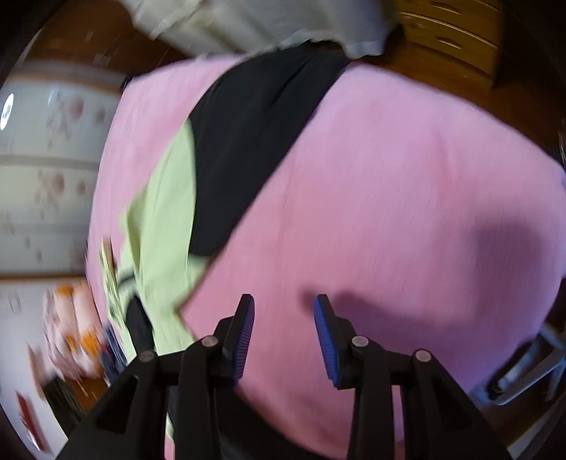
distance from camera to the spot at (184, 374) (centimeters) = 5.8
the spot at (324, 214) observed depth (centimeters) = 16.7
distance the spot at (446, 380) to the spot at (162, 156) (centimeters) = 44.5
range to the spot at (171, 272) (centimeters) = 28.4
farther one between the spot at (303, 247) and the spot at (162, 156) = spot at (162, 156)
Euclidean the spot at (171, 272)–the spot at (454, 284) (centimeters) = 33.0
